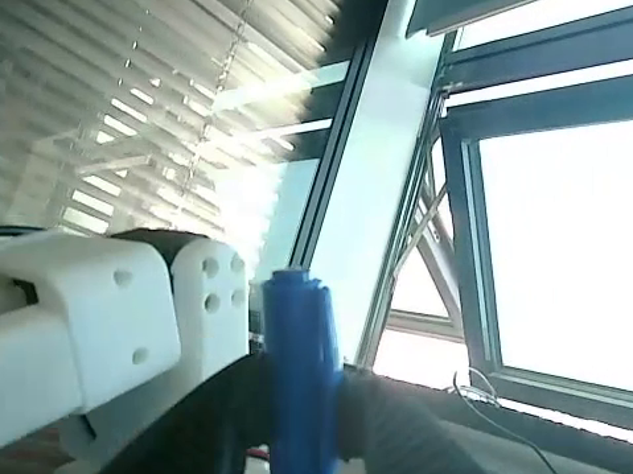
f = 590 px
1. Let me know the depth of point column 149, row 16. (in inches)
Approx. 26.7 in.
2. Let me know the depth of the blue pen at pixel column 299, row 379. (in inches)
Approx. 4.7 in.
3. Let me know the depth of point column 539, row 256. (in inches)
Approx. 34.3 in.
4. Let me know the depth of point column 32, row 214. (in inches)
Approx. 24.2 in.
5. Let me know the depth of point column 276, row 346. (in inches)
Approx. 4.8 in.
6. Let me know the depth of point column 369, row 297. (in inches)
Approx. 34.7 in.
